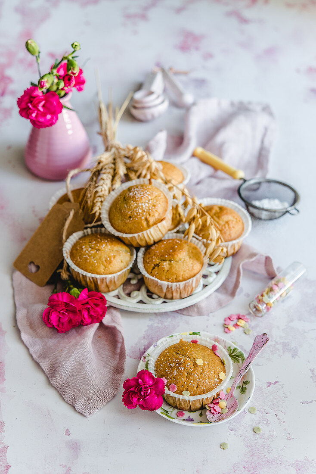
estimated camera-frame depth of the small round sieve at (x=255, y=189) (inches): 34.5
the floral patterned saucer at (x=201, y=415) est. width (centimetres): 9.9
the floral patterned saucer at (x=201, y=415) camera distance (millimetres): 623
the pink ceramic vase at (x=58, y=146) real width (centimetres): 9.2
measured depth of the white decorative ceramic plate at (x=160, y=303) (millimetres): 712
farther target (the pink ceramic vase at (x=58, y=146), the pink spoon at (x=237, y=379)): pink ceramic vase
